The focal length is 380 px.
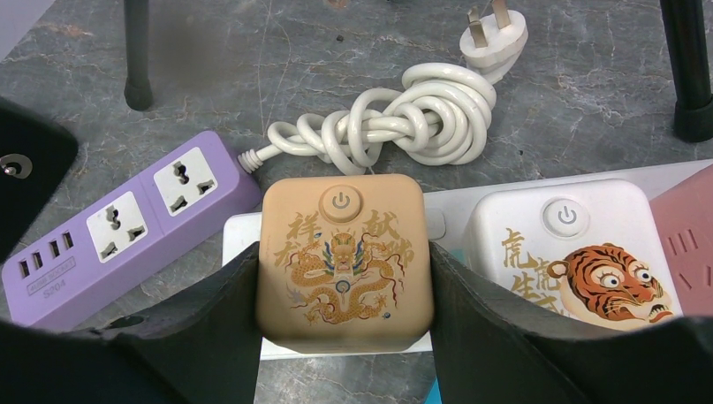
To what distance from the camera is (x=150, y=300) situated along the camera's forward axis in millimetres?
239

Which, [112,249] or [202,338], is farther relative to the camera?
[112,249]

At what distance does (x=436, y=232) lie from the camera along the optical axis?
19.1 centimetres

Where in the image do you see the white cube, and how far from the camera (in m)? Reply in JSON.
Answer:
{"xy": [572, 259], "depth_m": 0.124}

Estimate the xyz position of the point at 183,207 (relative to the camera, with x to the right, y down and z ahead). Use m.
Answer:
(-0.102, 0.003, 0.222)

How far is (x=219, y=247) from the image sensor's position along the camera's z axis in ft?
0.80

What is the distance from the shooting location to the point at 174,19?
316mm

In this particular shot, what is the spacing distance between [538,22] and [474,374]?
0.25 metres

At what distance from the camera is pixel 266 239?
0.12 meters

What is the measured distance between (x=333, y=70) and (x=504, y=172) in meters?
0.14

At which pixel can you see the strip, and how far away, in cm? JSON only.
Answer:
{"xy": [127, 227], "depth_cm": 22.4}

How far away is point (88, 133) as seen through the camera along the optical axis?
29.2 centimetres

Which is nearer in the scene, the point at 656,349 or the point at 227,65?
the point at 656,349

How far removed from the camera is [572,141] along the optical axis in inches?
8.94

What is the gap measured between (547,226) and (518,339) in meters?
0.07

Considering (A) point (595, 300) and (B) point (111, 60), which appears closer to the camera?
(A) point (595, 300)

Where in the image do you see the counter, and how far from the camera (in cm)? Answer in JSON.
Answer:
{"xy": [597, 99], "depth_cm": 23.3}

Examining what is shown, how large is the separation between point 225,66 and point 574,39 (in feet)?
0.80

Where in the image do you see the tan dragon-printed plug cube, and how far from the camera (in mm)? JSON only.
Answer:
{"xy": [345, 249], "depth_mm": 122}

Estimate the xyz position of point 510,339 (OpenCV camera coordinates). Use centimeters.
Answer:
(2.8, 2.5, 7.0)

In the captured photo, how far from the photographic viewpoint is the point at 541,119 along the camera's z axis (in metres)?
0.23
